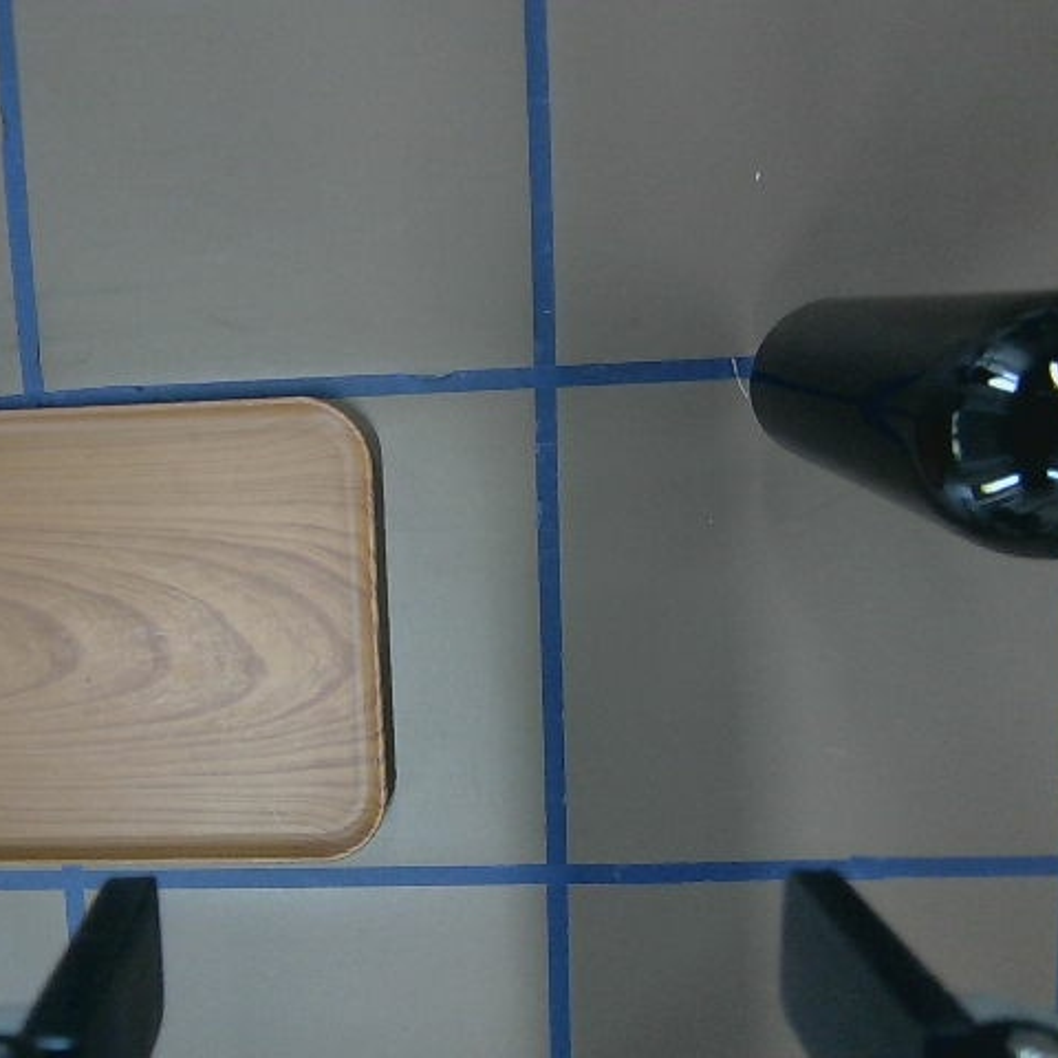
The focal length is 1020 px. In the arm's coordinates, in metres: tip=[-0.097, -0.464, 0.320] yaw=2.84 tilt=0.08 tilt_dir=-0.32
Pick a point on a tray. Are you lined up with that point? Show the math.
Tray: pixel (67, 638)
Where the gripper would land: (466, 581)
Offset right in the picture ≈ -0.195 m
Offset up in the picture ≈ -0.028 m
Picture right, in the arm's axes = (cos(yaw), sin(yaw)) = (cos(2.84), sin(2.84)) = (-0.955, 0.297)
Picture up, in the arm's axes = (-sin(yaw), cos(yaw)) = (-0.297, -0.955)
Move = offset right × picture right + offset up × picture up = -0.195 × (-0.955, 0.297) + (-0.028) × (-0.297, -0.955) = (0.195, -0.031) m
New position = tip + move = (-0.097, -0.464) + (0.195, -0.031) = (0.098, -0.495) m
Length of the move = √(0.195² + (-0.031)²) = 0.197 m
Lined up (within 0.02 m)? 0.197 ≥ 0.02, so no
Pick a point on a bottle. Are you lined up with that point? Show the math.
Bottle: pixel (944, 402)
Where the gripper would land: (466, 581)
Offset right in the picture ≈ 0.131 m
Offset up in the picture ≈ 0.080 m
Picture right, in the arm's axes = (cos(yaw), sin(yaw)) = (cos(2.84), sin(2.84)) = (-0.955, 0.297)
Picture up, in the arm's axes = (-sin(yaw), cos(yaw)) = (-0.297, -0.955)
Move = offset right × picture right + offset up × picture up = 0.131 × (-0.955, 0.297) + 0.080 × (-0.297, -0.955) = (-0.149, -0.037) m
New position = tip + move = (-0.097, -0.464) + (-0.149, -0.037) = (-0.246, -0.501) m
Length of the move = √((-0.149)² + (-0.037)²) = 0.154 m
Lined up (within 0.02 m)? 0.154 ≥ 0.02, so no
